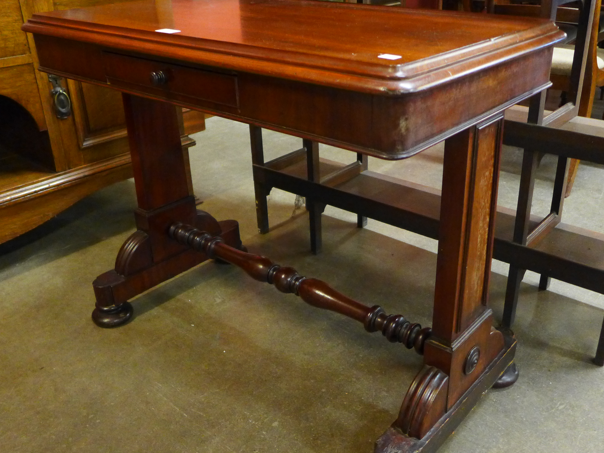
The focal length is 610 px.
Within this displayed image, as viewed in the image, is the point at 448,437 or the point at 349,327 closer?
the point at 448,437

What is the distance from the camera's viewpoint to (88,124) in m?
2.19

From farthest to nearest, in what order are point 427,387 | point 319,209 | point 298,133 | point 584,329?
1. point 319,209
2. point 584,329
3. point 427,387
4. point 298,133

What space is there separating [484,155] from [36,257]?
5.68 ft

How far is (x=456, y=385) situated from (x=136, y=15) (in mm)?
1107

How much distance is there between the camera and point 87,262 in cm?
221

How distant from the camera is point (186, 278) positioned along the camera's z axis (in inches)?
81.4

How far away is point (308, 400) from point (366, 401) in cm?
15

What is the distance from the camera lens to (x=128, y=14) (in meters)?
1.47

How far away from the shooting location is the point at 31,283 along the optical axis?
2.10 metres

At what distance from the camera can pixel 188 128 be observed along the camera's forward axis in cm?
258

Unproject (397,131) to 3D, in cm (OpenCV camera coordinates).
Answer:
(14, -14, 86)

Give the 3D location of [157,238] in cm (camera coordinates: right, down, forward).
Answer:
(-44, 4, 190)

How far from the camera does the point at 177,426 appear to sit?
146 centimetres

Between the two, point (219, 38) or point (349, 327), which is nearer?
point (219, 38)

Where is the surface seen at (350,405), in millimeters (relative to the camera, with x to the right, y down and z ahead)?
(119, 439, 1484)

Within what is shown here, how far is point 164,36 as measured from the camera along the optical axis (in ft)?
3.88

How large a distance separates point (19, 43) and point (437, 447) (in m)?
1.68

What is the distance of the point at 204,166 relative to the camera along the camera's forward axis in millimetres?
3030

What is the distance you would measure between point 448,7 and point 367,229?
1.84m

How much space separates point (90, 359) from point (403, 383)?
856 mm

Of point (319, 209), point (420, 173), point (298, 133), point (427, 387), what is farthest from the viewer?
point (420, 173)

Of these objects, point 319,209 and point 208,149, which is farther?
point 208,149
